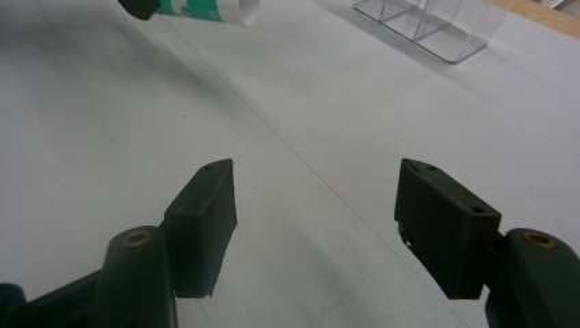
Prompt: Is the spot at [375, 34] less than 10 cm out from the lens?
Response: no

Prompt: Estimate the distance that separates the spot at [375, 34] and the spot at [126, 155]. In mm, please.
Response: 238 mm

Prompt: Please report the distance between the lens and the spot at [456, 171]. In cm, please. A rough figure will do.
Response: 19 cm

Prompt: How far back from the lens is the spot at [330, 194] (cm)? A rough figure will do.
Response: 18 cm

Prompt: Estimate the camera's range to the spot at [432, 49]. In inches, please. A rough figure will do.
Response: 10 in

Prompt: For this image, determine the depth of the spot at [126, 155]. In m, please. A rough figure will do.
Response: 0.19 m

